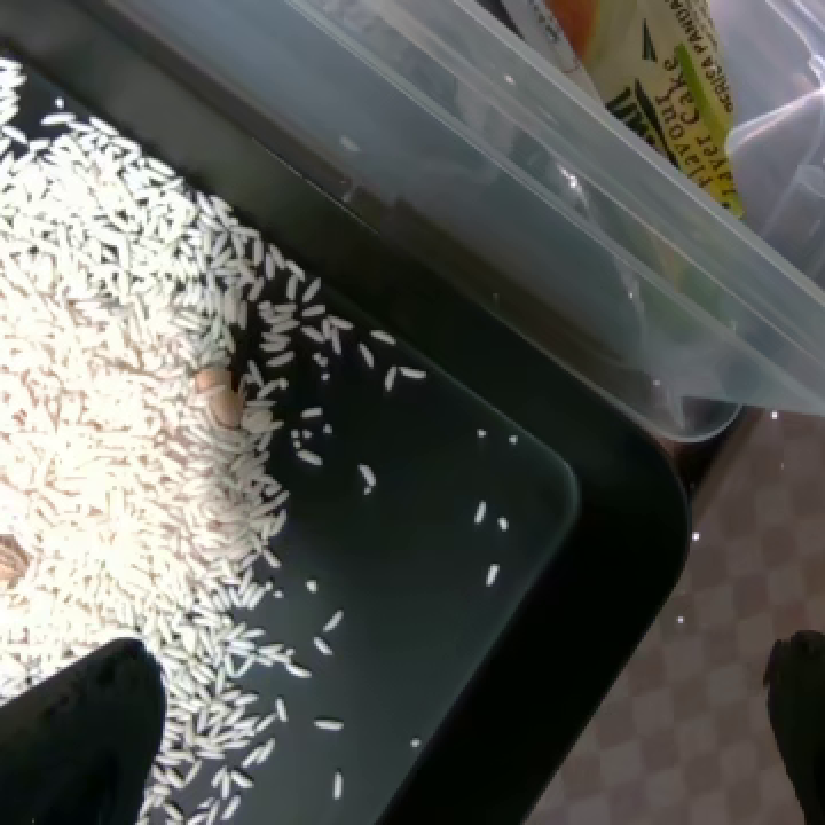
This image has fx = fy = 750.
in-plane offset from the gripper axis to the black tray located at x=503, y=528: Right: 0.5 inches, down: 1.8 inches
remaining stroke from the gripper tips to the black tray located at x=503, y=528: 3.9 inches
